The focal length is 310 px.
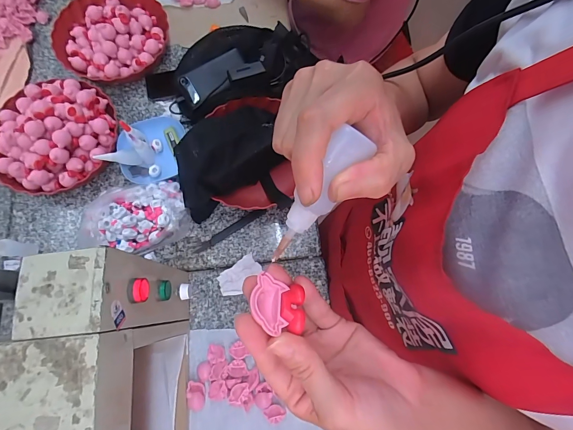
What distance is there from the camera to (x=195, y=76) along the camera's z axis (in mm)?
657

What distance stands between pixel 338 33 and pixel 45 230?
75.3 cm

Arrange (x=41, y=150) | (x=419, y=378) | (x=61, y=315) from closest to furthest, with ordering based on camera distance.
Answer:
(x=419, y=378) → (x=61, y=315) → (x=41, y=150)

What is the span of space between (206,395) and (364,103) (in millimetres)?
537

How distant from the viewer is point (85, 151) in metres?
0.604

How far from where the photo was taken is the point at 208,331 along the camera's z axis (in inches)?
22.08

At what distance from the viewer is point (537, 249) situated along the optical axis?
0.622ft

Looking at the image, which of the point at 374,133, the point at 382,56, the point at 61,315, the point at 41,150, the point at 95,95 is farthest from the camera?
the point at 382,56

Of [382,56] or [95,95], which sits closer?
[95,95]

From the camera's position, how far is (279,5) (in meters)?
0.761

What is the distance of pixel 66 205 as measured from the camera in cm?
62.7

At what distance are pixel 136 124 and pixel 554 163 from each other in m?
0.667

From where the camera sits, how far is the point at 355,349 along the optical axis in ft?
0.712

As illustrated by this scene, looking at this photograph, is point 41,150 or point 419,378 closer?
point 419,378

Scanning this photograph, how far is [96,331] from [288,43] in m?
0.630

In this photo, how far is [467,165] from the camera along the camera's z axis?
0.191m

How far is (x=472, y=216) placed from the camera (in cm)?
21.8

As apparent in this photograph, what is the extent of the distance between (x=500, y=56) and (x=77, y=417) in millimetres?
439

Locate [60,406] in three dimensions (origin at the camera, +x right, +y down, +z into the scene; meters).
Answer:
(-0.200, 0.169, 0.278)

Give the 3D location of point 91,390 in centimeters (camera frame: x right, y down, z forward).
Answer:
(-17.5, 15.8, 28.2)

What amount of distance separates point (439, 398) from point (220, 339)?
1.393ft

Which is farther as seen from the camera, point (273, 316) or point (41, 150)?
point (41, 150)

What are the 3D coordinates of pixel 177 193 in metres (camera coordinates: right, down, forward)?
(-0.212, -0.043, 0.609)
